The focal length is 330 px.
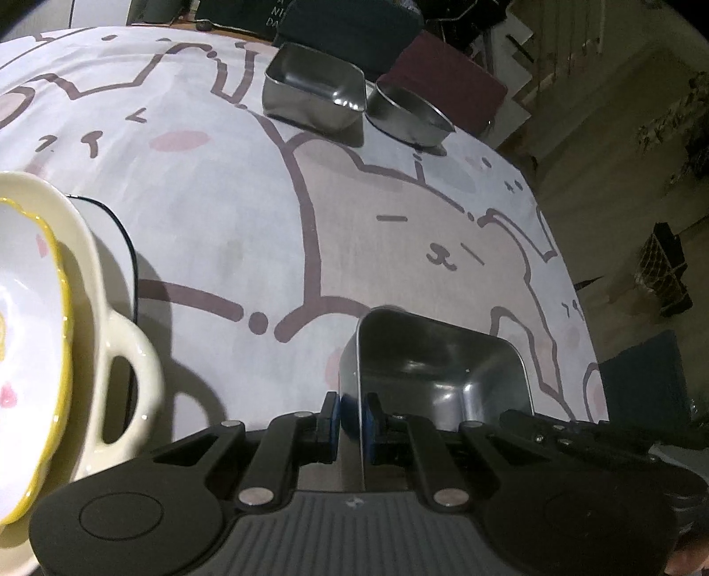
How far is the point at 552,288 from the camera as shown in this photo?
0.414 meters

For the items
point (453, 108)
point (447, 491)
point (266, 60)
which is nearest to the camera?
point (447, 491)

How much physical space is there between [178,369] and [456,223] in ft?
1.025

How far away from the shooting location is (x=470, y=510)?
5.5cm

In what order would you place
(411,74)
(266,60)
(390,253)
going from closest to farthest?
(390,253) < (266,60) < (411,74)

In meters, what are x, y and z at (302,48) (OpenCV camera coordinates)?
(-0.061, -0.332, 0.293)

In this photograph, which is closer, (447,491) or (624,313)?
(447,491)

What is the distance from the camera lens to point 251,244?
0.694ft

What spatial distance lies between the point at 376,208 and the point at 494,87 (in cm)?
194.6

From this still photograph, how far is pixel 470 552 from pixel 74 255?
16.4 centimetres

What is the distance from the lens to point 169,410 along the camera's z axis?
14.9cm

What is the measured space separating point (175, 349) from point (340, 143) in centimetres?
26.0

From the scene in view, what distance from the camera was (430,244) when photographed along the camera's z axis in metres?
0.305

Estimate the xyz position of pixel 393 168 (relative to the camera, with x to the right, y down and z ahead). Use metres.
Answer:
(0.044, -0.170, 0.333)

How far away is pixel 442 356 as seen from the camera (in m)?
0.216

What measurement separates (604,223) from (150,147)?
2.826m

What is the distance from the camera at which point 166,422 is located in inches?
5.75

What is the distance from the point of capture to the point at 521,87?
157.4cm

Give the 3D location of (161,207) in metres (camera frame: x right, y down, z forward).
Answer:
(-0.130, -0.079, 0.188)

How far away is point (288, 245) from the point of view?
0.741 feet

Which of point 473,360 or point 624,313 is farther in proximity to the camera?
point 624,313

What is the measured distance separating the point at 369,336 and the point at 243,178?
6.19 inches

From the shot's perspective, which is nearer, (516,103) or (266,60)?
(266,60)
